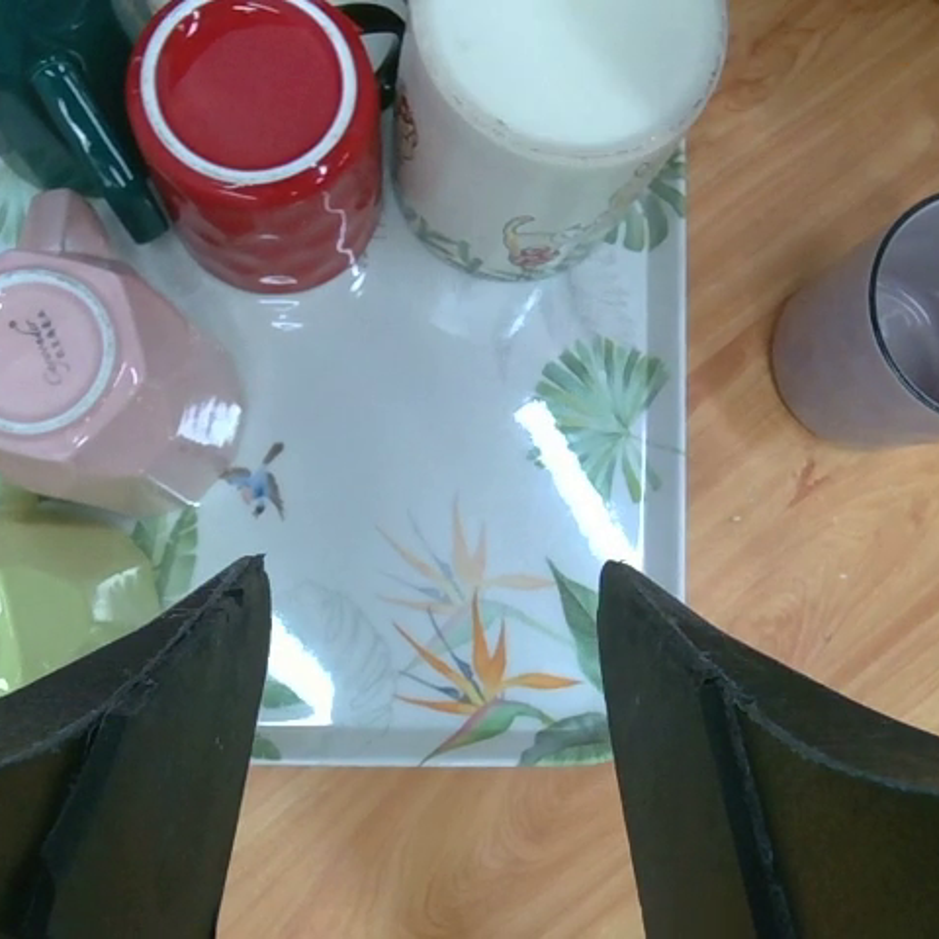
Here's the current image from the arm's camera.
Operator: If each object's y is its pixel distance from the top edge of the image, which is farther from zero, the pink mug located at <92, 405> or the green mug located at <24, 59>?
Robot: The pink mug.
Operator: Dragging the pink mug located at <92, 405> to the right in the image: toward the centre or away from the centre?
Robot: Toward the centre.
Operator: To bring the pink mug located at <92, 405> and the gripper together by moving only the pink mug located at <92, 405>, which way should it go in the camera view: left or right?
Robot: Right.
Operator: If the robot's rightward approach in the camera view was meant to end in line with the green mug located at <24, 59>, which error did it make, overshot or stopped short?
Robot: Overshot.
Operator: Tap the red mug located at <255, 89> on its side farthest from the green mug located at <24, 59>. Does it scoot right or left as the camera sees it?
Robot: Left.
